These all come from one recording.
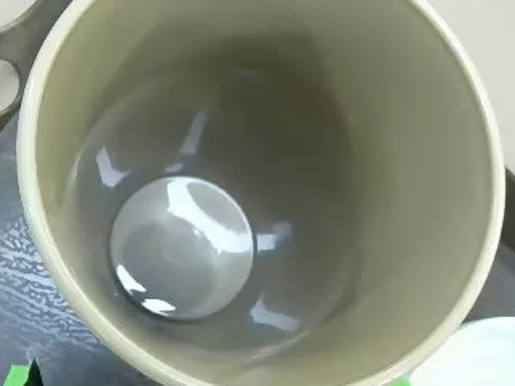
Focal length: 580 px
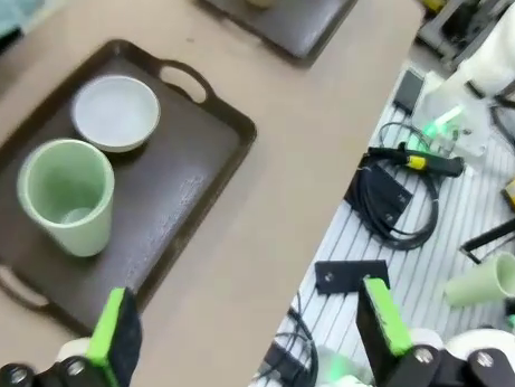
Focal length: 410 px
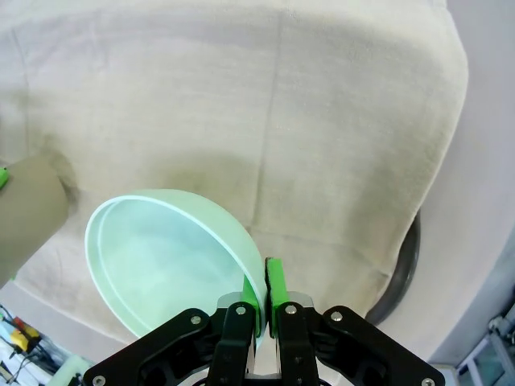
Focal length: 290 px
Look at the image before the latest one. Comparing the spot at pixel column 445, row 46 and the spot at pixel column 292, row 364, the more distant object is the spot at pixel column 445, row 46.
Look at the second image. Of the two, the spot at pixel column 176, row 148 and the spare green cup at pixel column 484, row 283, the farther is the spare green cup at pixel column 484, row 283.
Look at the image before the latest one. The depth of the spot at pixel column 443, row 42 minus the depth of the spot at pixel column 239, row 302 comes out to 1.720 m.
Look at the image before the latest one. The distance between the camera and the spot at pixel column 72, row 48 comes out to 0.593 m.
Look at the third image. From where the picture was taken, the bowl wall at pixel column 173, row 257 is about 0.165 m away.
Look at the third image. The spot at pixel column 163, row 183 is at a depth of 0.195 m.
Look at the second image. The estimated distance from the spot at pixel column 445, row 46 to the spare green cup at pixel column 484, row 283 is 2.062 m.
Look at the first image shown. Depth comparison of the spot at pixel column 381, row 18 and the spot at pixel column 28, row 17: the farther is the spot at pixel column 28, row 17.
